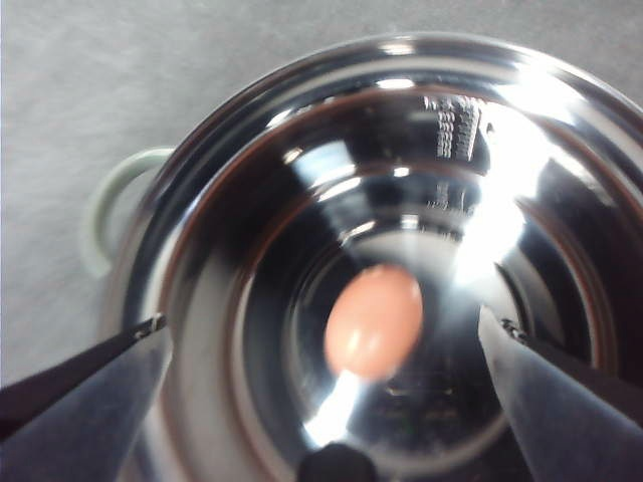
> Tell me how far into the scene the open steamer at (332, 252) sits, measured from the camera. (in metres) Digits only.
0.271
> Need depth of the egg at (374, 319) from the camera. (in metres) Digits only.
0.210
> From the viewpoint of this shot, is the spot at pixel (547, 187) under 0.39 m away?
Yep.
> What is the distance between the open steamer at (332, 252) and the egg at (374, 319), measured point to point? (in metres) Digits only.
0.070
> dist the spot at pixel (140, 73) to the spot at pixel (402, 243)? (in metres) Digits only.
0.294
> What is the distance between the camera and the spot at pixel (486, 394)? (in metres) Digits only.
0.242
